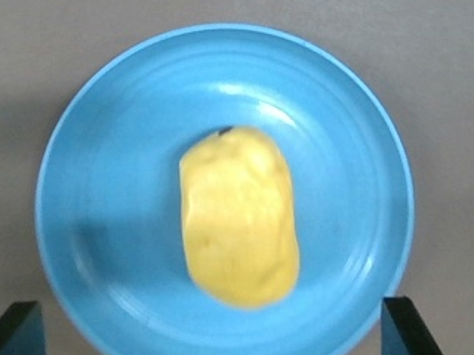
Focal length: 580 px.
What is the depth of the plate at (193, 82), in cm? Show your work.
Actual span ≈ 19.6 cm
Edge pixels: (36, 210), (412, 210)
Span in the image = 412 - 36 = 376 px
Distance from the camera = focal length * actual span / span in the image = 580 * 19.6 / 376 = 30.2 cm
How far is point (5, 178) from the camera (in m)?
0.317
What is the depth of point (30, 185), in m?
0.318
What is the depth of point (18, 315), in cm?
13.8
